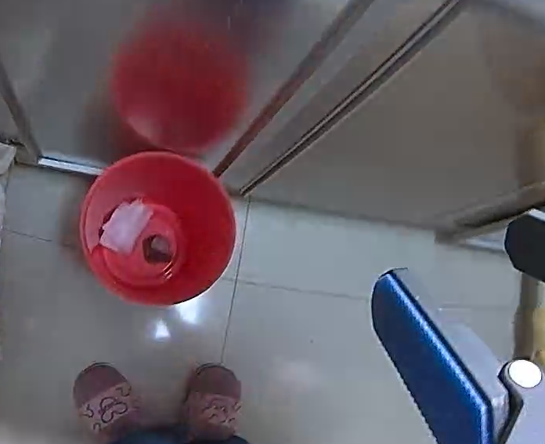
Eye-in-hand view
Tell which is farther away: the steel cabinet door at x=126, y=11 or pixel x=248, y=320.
pixel x=248, y=320
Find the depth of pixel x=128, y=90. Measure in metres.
0.474 m
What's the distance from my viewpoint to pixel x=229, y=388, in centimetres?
83.2 cm
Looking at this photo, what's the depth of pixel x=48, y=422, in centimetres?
74.7 cm
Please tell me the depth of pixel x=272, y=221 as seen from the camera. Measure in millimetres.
944 mm
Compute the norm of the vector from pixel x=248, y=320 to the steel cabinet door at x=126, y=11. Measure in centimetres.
67.5 cm
